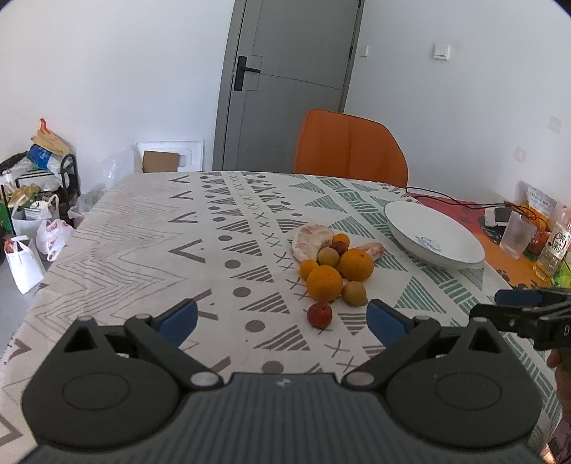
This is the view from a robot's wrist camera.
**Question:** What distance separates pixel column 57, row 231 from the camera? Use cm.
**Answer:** 103.4

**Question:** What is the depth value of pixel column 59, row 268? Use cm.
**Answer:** 23.1

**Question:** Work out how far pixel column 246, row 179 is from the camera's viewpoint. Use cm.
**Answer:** 54.7

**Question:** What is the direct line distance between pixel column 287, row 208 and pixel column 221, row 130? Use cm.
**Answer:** 138.9

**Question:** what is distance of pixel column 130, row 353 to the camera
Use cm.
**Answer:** 8.0

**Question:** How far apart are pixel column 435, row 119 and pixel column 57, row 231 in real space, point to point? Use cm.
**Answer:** 199.7

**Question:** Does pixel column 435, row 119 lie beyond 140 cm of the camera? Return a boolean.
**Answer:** False

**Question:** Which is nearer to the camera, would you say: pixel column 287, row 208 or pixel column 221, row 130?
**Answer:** pixel column 287, row 208

